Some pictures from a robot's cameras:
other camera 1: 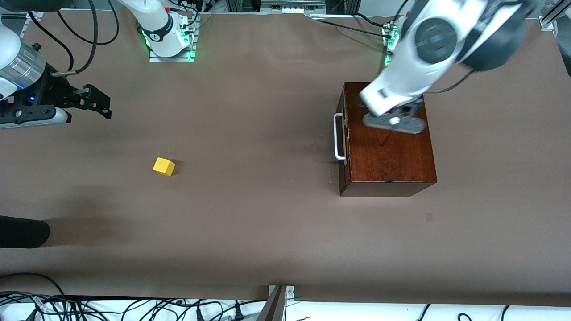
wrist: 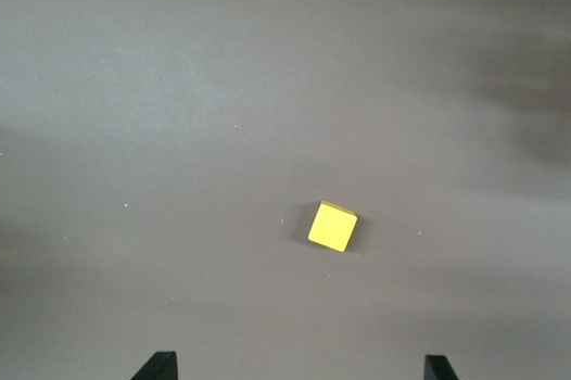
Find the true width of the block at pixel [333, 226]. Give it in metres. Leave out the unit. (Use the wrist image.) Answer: 0.054
